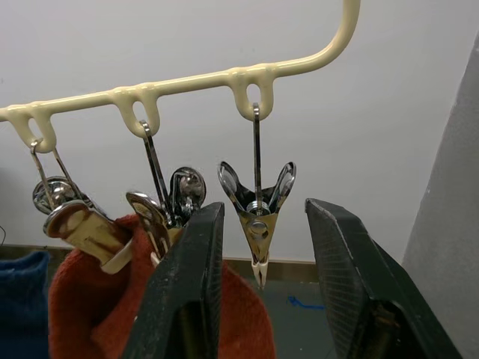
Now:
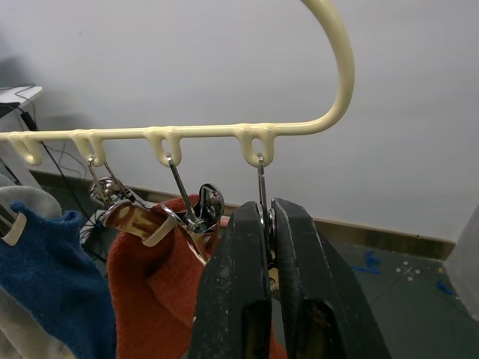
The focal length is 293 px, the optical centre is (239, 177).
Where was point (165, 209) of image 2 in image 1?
moved
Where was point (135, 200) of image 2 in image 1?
moved
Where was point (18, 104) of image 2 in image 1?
out of view
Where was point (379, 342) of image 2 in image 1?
on the gripper
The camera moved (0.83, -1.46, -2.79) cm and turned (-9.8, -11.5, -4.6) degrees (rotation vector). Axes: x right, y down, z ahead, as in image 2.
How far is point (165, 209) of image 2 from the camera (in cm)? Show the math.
Same point in image 1: it moved, so can't triangulate
Depth ≈ 13.8 cm
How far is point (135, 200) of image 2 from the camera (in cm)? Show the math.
Same point in image 1: it moved, so can't triangulate
Depth ≈ 13.7 cm
